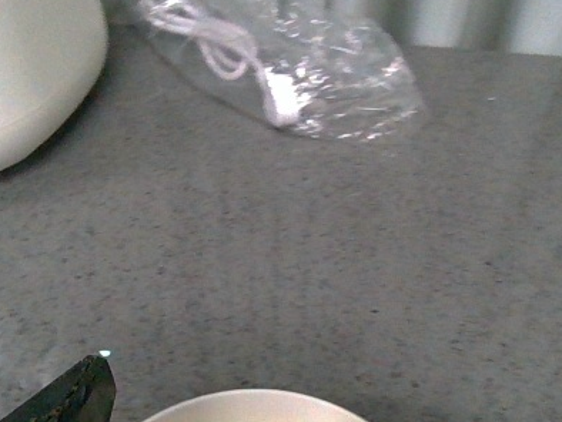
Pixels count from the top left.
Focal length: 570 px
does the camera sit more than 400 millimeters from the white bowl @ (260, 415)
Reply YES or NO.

NO

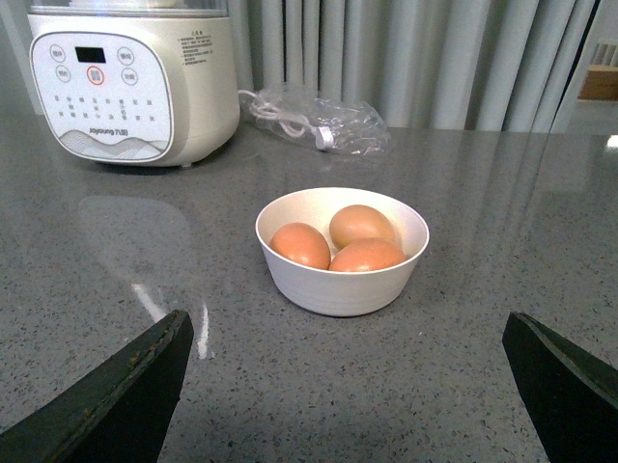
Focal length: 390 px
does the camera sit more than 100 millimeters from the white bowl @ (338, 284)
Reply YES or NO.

YES

